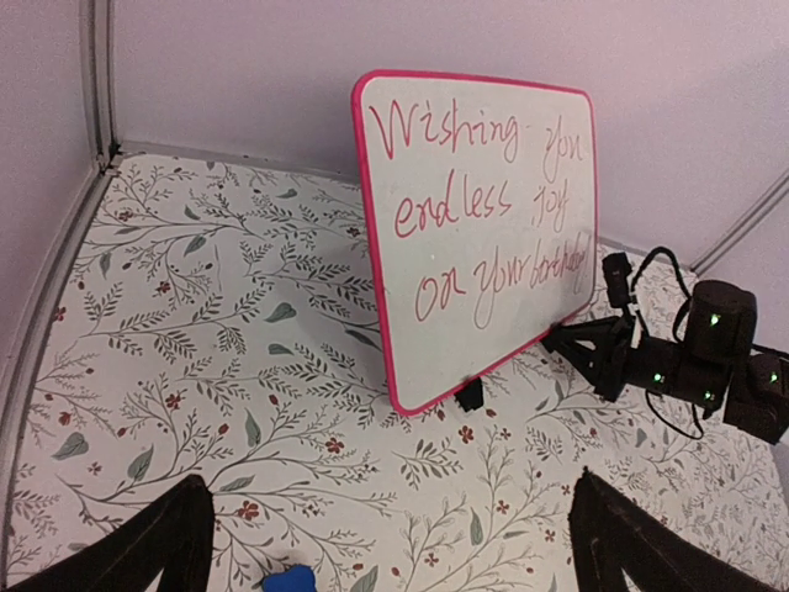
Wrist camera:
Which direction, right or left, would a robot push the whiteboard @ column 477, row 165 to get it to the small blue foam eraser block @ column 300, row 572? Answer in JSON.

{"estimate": "left"}

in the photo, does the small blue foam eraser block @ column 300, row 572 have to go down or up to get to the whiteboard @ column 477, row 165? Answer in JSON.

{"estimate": "up"}

